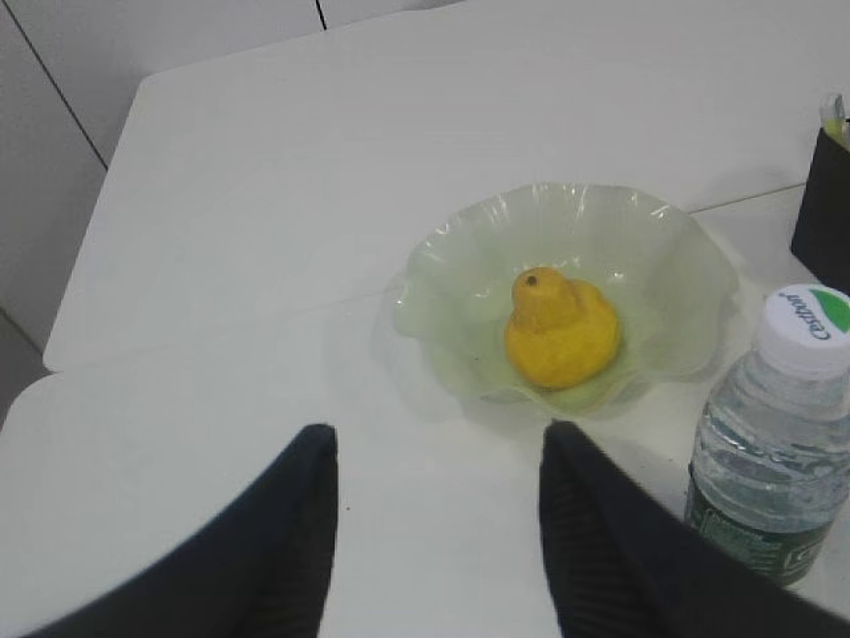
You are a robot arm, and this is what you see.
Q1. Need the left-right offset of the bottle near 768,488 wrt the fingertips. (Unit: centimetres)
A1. 13cm to the right

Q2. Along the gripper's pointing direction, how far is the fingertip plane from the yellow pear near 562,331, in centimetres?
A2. 26cm

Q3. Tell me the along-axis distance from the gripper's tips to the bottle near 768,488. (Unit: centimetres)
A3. 11cm

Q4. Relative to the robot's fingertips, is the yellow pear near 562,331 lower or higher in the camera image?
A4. Higher

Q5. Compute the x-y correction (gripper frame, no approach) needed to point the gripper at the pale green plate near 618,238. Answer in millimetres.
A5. 140mm to the right, 63mm down

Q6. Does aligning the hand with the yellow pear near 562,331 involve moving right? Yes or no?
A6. Yes

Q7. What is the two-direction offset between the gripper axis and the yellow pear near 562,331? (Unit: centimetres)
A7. 8cm to the right, 9cm down

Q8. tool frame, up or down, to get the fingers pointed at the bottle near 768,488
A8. Down

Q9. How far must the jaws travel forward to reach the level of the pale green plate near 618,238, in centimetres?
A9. 38cm

